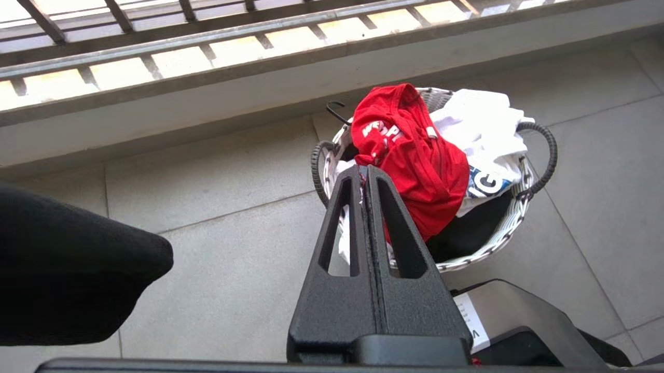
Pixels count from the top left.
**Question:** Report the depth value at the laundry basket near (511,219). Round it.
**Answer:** 59 centimetres

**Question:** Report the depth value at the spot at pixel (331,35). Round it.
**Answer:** 77 centimetres

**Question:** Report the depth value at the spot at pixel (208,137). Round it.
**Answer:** 96 centimetres

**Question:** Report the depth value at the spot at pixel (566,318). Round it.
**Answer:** 62 centimetres

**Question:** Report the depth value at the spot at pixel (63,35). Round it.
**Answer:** 66 centimetres

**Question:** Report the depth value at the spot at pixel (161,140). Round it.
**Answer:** 90 centimetres

